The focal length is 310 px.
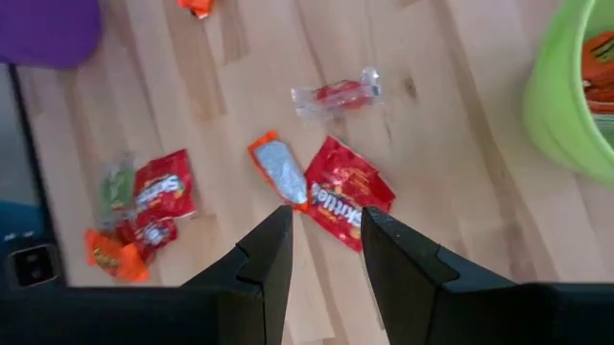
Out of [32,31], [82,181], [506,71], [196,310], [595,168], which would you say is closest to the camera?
[196,310]

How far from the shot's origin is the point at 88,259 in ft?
1.181

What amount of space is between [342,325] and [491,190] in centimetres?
17.7

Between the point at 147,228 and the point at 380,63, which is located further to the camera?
the point at 147,228

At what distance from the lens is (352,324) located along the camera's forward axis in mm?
285

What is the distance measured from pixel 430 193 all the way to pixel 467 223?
3.8 centimetres

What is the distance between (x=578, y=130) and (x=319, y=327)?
25.1 centimetres

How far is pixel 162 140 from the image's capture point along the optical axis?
0.340 metres

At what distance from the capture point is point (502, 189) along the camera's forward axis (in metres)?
0.248

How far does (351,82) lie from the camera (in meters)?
0.275

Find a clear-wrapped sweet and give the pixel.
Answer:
(335,94)

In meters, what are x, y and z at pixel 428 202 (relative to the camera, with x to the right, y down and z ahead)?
(0.104, 0.027, 0.264)

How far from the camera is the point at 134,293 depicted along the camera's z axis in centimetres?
3.6

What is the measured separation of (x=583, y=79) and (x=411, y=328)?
0.235 meters

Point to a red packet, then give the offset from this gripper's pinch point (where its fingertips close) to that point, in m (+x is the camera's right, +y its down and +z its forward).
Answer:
[340, 190], offset (0.020, -0.001, 0.168)

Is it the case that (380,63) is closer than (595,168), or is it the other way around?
(595,168)

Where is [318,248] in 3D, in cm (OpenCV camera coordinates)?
(1.3, 7.3, 29.2)

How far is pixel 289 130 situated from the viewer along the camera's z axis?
11.71 inches

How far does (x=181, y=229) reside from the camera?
1.100 feet
